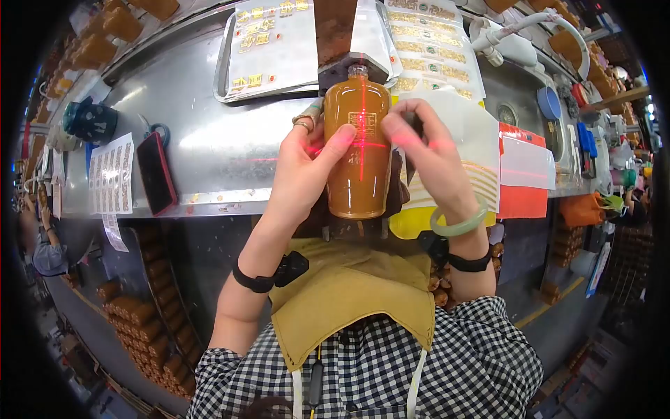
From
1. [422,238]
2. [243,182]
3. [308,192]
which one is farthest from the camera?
[243,182]

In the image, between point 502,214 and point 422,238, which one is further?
point 502,214

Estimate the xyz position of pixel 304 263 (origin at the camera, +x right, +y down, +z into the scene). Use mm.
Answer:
(-56, 90, 308)

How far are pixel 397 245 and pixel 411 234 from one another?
122mm

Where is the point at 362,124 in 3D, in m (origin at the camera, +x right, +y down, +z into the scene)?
(0.022, -0.083, 0.218)

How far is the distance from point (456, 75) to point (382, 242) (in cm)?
40.1

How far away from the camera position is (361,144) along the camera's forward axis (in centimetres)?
22.3

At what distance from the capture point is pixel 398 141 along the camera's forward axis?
18.9cm

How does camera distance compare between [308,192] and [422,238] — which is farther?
[422,238]

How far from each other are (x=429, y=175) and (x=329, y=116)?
133 mm

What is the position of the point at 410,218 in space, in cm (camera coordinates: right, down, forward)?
(12.0, 2.8, 36.1)

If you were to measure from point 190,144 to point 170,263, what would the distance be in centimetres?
107.3

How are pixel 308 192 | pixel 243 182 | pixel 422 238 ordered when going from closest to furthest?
pixel 308 192
pixel 422 238
pixel 243 182

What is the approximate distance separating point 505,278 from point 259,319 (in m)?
1.491

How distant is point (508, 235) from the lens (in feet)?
3.416

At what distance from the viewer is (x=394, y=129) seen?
189 millimetres

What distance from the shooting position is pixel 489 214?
364mm

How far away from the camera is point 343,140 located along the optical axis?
8.12 inches

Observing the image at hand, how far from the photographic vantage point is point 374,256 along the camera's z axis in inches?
15.59

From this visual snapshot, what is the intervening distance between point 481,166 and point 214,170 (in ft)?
1.667

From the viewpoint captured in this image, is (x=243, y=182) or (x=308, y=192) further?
(x=243, y=182)

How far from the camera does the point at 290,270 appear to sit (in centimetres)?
29.3

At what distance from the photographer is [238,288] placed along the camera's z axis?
25.6 centimetres
